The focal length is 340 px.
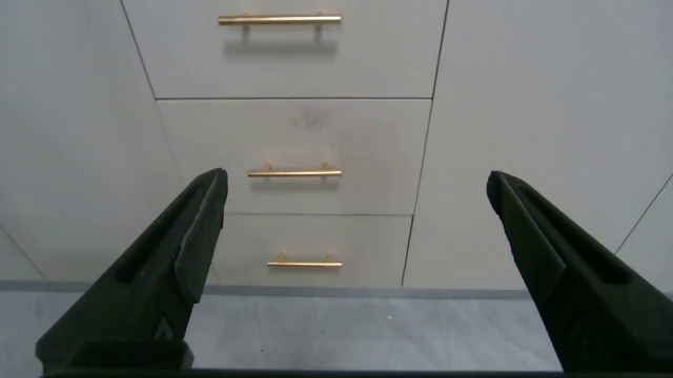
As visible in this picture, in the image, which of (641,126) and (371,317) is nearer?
(641,126)

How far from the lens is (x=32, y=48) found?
0.45 meters

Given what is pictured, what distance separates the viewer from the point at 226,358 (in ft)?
2.29

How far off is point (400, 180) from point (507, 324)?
42.8cm

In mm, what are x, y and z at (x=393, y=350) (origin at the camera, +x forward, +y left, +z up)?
(698, -122, -331)

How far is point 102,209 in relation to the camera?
64.0 centimetres

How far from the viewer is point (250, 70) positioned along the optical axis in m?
0.46

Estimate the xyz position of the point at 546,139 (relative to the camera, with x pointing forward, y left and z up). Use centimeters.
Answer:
(52.1, -32.5, 7.6)

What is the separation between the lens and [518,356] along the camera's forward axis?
0.68m

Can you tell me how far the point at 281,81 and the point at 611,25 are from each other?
0.42m

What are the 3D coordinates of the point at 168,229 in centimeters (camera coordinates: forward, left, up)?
(10.4, 5.0, -1.2)

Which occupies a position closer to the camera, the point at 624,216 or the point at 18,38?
the point at 18,38

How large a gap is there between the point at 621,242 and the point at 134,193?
0.93 m

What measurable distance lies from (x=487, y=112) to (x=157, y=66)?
46.3 centimetres

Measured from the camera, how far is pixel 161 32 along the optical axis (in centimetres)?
42.9

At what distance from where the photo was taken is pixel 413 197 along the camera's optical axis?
598 millimetres

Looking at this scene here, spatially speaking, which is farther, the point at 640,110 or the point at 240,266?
the point at 240,266

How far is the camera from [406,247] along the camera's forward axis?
0.68m

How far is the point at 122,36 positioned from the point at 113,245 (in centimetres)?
45.8

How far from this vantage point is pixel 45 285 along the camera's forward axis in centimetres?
82.4

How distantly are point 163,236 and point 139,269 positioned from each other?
13 millimetres
